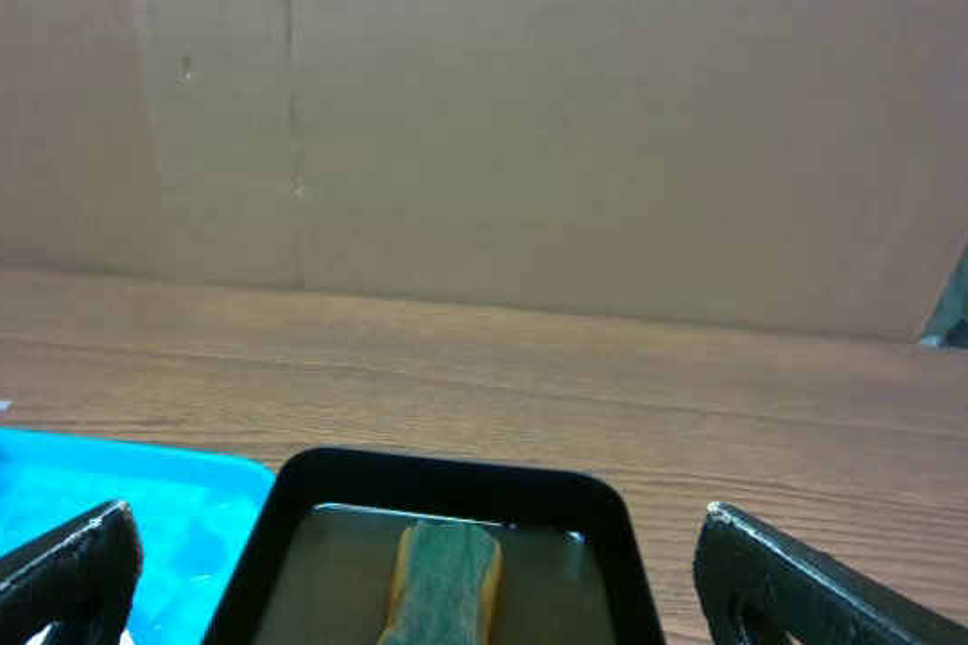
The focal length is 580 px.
If a crop mistakenly cut the part of the turquoise tray at [194, 493] out of the photo, which half was removed, left or right?
left

Suppose the image is mirrored across its vertical midline. Is the turquoise tray at [194, 493] then left or right of centre?
right

